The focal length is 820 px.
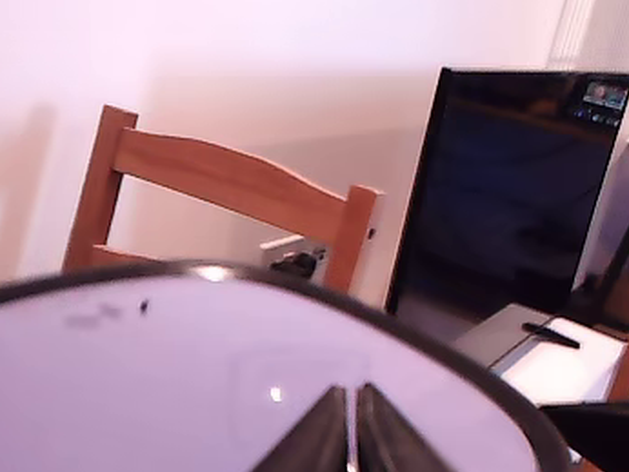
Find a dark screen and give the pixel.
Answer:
(511, 187)

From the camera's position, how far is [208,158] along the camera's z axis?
0.794m

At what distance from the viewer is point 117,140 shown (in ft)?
2.713

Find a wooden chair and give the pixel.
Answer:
(222, 195)

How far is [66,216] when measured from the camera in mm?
910

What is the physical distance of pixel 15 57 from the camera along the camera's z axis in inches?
31.71

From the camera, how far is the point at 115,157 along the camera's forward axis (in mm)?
828

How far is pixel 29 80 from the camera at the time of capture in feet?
2.708

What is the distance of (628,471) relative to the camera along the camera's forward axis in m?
0.453
